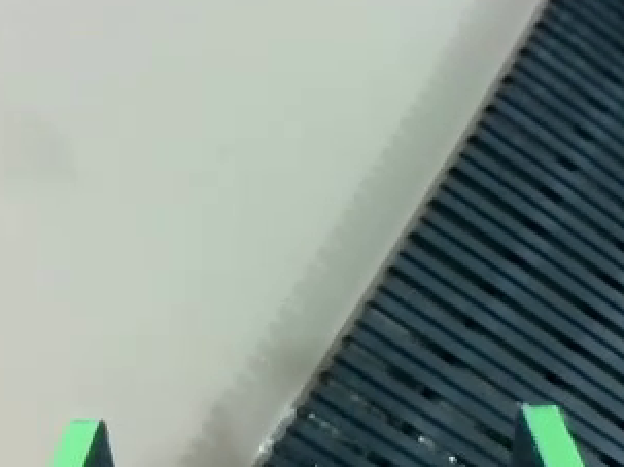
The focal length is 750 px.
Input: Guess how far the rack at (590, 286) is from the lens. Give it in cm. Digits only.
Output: 29.3
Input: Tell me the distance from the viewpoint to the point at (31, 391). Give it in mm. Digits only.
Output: 278
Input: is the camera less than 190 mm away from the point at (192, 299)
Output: no
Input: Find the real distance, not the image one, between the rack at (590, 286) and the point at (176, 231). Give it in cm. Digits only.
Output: 17.1
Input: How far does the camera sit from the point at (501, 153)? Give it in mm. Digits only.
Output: 295
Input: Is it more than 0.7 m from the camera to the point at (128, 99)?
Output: no
